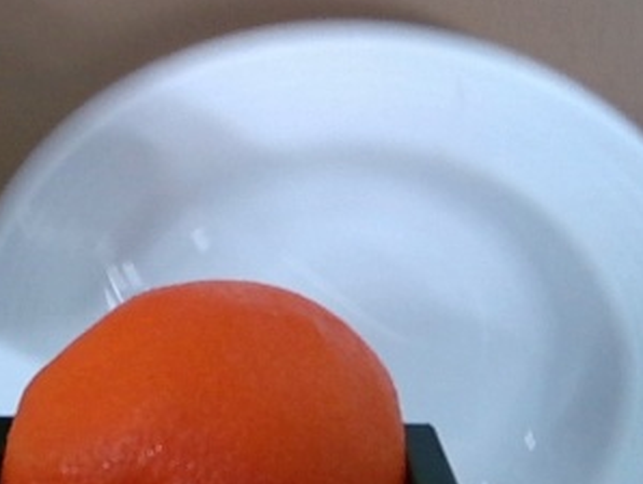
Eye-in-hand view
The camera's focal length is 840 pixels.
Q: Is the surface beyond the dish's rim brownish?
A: Yes, the surface beyond the rim is a brownish colour.
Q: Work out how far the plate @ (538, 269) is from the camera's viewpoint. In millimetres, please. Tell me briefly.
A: 236 mm or so.
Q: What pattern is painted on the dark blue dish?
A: The dish is actually plain white, with no painted pattern visible.
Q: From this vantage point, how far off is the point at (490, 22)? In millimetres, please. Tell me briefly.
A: Depth: 225 mm.
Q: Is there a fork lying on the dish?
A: No, there isn't.
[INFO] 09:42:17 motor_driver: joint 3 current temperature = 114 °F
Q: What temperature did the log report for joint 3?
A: 114 °F
